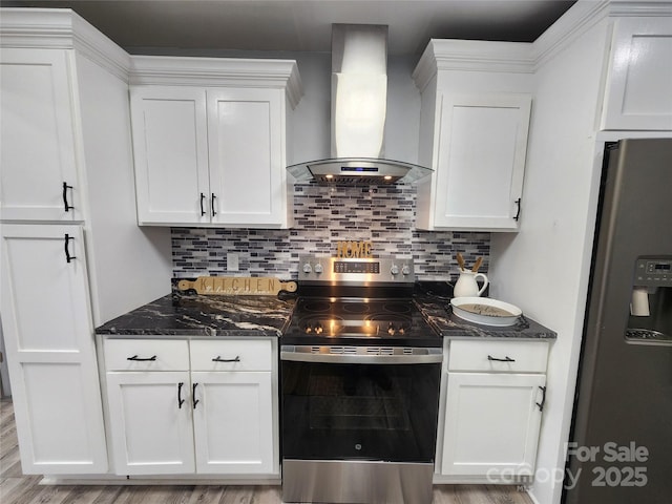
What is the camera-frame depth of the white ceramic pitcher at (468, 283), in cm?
177.4
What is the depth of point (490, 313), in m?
1.540
